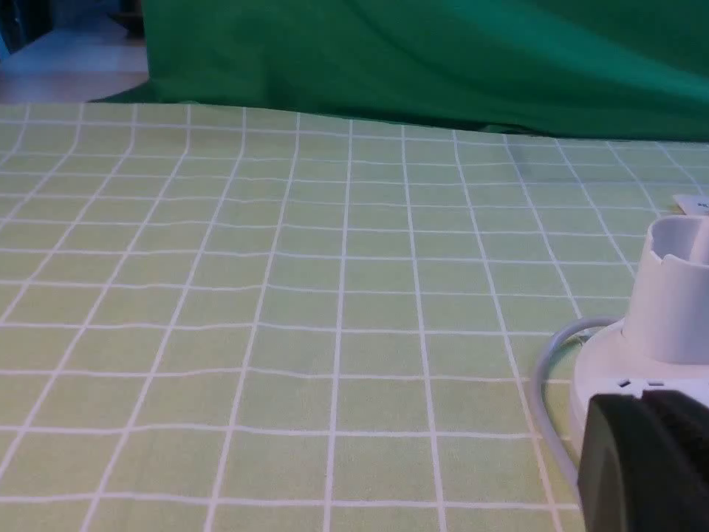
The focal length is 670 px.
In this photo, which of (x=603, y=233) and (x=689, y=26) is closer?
(x=603, y=233)

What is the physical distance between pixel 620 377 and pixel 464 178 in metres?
0.28

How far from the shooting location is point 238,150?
605 millimetres

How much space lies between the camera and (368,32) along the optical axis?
61.2 cm

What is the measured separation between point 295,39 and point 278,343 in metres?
0.35

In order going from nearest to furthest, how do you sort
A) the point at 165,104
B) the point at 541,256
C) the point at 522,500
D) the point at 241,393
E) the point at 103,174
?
the point at 522,500
the point at 241,393
the point at 541,256
the point at 103,174
the point at 165,104

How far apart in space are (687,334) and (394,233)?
22.5cm

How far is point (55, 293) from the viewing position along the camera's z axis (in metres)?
0.42

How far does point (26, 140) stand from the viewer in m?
0.62

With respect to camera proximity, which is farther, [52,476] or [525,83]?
[525,83]

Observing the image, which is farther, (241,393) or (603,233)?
(603,233)

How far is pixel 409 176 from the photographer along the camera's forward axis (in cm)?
56.2

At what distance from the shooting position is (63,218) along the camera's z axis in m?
0.50

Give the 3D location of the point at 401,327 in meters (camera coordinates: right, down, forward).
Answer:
(0.028, 0.036, 0.391)

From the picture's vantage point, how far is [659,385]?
300 millimetres

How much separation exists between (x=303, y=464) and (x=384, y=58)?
16.93 inches

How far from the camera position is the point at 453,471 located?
300 millimetres

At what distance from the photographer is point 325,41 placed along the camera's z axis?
2.040 ft

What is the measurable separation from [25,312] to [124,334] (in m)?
0.07

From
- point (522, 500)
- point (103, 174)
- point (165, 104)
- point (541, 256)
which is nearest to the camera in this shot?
point (522, 500)

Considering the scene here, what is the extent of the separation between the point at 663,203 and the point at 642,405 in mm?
463

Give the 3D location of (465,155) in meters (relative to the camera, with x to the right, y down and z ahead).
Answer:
(0.100, -0.099, 0.596)

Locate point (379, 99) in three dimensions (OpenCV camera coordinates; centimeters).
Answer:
(2.4, -16.1, 64.6)
